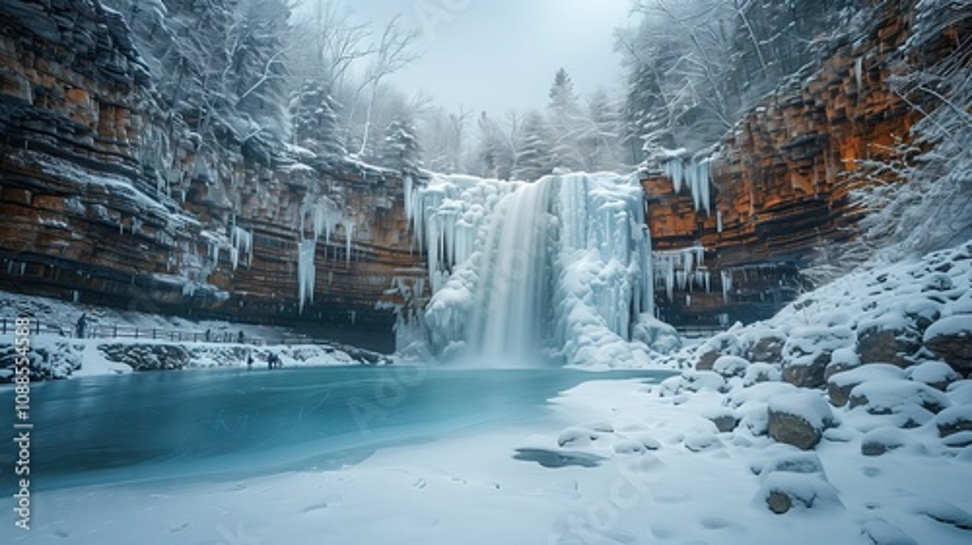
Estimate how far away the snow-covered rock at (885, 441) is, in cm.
323.7
